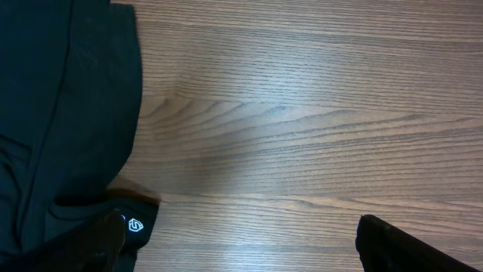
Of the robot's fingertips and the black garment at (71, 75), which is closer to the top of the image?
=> the black garment at (71, 75)
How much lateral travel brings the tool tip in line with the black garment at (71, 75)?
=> 0.200 m left
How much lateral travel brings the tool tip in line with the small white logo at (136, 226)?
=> 0.134 m left
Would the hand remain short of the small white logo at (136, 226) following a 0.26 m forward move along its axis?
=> no
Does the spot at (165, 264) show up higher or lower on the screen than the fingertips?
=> lower
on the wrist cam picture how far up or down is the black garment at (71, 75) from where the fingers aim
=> 0.011 m up
